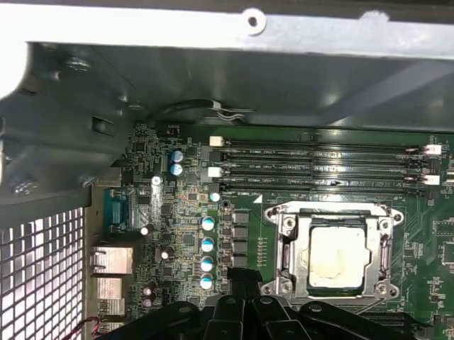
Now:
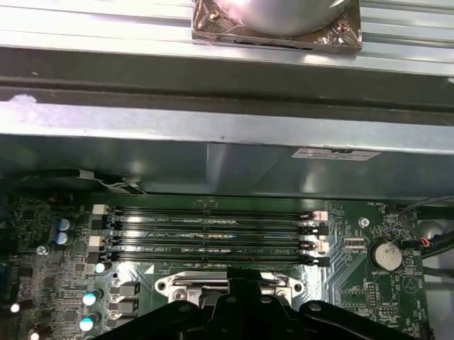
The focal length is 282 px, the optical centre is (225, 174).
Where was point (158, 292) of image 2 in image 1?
[267, 219]
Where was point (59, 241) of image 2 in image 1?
[175, 172]
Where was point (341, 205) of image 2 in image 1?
[447, 139]
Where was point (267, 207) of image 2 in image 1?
[372, 140]
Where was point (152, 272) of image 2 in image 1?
[260, 201]
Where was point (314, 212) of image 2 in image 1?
[427, 146]
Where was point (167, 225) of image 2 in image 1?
[274, 157]
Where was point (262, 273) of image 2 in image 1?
[364, 204]
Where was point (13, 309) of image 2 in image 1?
[142, 232]
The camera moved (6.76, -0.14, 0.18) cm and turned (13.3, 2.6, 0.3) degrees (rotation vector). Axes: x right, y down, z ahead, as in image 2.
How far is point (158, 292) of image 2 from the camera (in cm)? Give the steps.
Same point in image 1: (267, 219)
Lens distortion: small
Without the rotation = (267, 219) rotated by (-13.3, -2.6, -0.3) degrees = (257, 289)
Parallax in x = 257 − 158 = 99 px
Pixels from centre = 257 − 225 = 32 px
Depth = (focal length × move right − pixels from centre × move ahead) / parallax = (282 × 6.76 − 32 × 0.18) / 99 = (1906.32 − 5.76) / 99 = 1900.56 / 99 = 19.2 cm
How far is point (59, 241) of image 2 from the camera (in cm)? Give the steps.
Same point in image 1: (175, 172)
Lens distortion: small
Without the rotation = (175, 172) rotated by (-13.3, -2.6, -0.3) degrees = (160, 239)
Parallax in x = 160 − 59 = 101 px
Pixels from centre = 160 − 225 = -65 px
Depth = (focal length × move right − pixels from centre × move ahead) / parallax = (282 × 6.76 − (-65) × 0.18) / 101 = (1906.32 − (-11.7)) / 101 = 1918.02 / 101 = 19.0 cm
